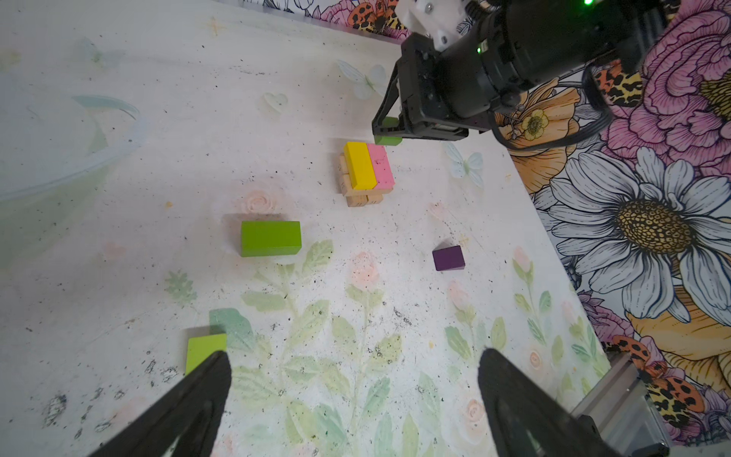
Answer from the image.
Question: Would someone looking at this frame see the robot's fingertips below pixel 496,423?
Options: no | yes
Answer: no

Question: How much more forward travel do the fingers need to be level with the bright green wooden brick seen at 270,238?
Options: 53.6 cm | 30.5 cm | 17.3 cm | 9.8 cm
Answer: 17.3 cm

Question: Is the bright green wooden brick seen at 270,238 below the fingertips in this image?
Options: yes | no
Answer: no

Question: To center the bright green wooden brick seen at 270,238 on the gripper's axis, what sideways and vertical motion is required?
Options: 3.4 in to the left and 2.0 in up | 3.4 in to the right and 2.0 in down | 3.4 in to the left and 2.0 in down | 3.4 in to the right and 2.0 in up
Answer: 3.4 in to the left and 2.0 in down

